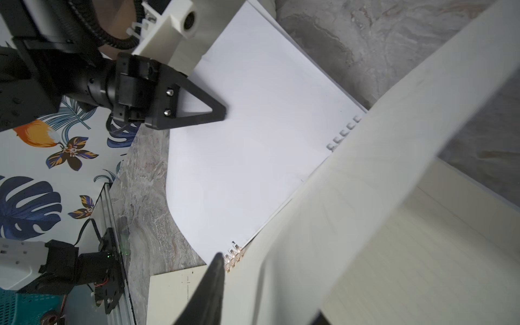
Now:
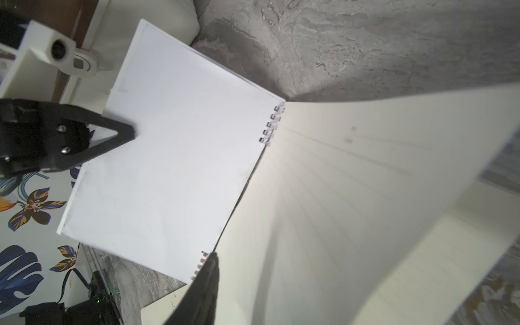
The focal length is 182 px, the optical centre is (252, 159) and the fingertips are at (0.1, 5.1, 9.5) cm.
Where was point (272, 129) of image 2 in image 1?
[344, 137]
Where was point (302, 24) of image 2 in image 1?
[399, 32]
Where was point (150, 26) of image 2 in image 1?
[253, 6]
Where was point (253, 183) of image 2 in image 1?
[305, 188]
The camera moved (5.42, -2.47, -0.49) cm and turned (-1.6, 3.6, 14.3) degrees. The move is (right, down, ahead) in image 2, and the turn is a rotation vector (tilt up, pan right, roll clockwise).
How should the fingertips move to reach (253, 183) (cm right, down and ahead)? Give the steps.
In image 1: (305, 188)
Lens distortion: small
Without the rotation = (305, 188) rotated by (1.6, -3.6, -14.3) degrees = (298, 170)
Disparity in x = 298 − 253 = 45 px
Pixels from centre = 298 − 252 = 46 px
Depth = (focal length × move right − pixels from centre × move ahead) ÷ disparity = (182 × 5.42 − 46 × (-0.49)) ÷ 45 = (986.44 − (-22.54)) ÷ 45 = 1008.98 ÷ 45 = 22.4 cm
Right of the camera ≈ 0.2 cm
Down from the camera ≈ 2.8 cm
From the fingertips = (right, down, depth) − fingertips = (0.2, 2.8, 22.4) − (0.1, 5.1, 9.5) = (0.1, -2.3, 12.9) cm
Between the fingers? no
